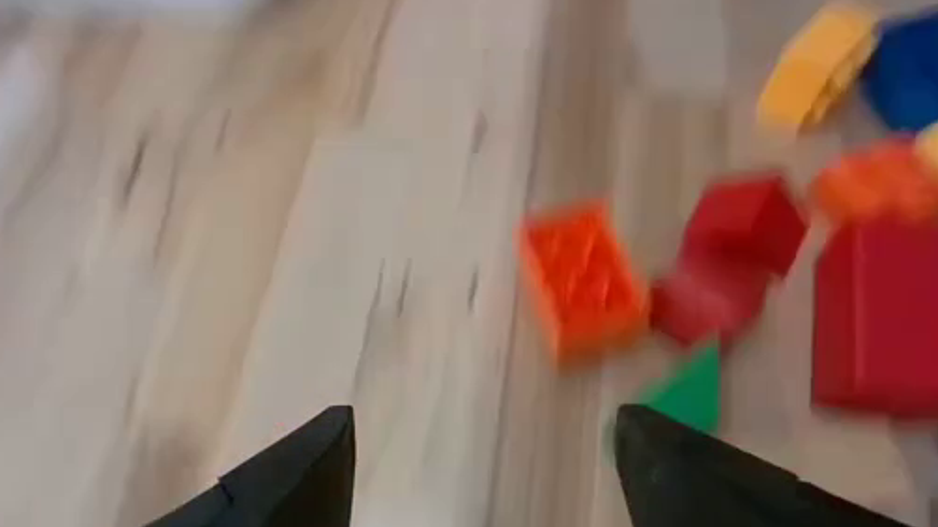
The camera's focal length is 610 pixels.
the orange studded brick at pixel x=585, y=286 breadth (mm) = 34
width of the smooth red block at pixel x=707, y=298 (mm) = 34
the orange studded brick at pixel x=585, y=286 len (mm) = 52
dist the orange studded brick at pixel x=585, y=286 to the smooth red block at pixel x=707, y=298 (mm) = 40
